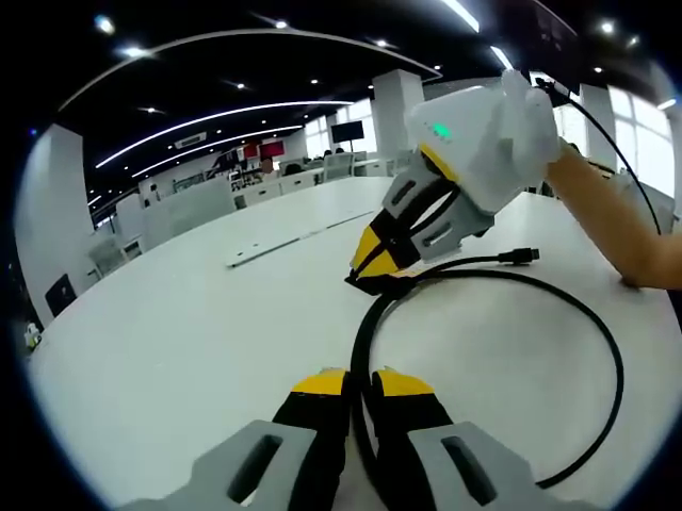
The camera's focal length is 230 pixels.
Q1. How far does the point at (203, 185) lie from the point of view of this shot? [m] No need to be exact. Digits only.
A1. 0.75

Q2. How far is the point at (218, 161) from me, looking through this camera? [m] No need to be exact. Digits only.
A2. 4.02

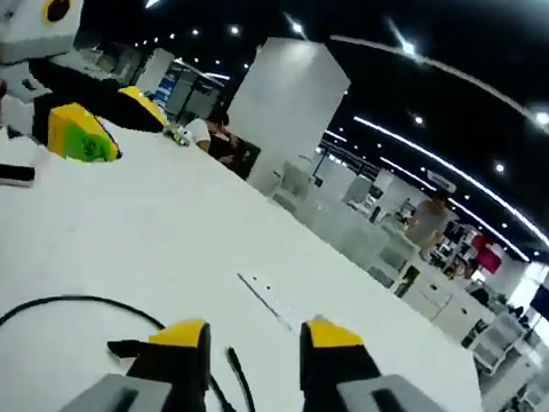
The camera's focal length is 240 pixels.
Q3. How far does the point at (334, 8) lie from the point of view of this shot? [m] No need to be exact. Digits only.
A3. 2.11

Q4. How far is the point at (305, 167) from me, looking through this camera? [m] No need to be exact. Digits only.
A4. 2.66

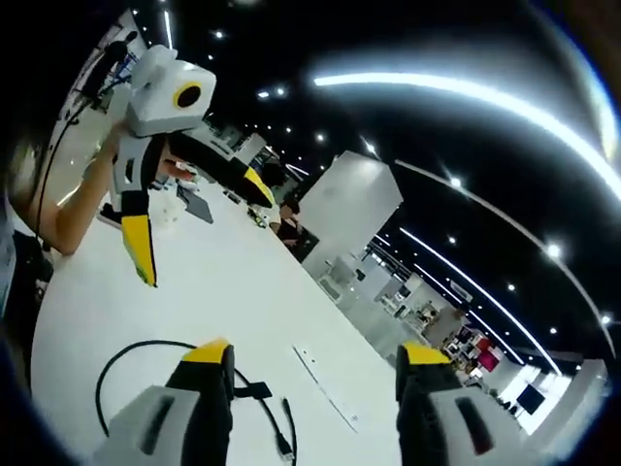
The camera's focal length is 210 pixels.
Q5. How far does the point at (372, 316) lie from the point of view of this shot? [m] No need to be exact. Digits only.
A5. 1.11

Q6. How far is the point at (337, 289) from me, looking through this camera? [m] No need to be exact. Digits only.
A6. 2.66

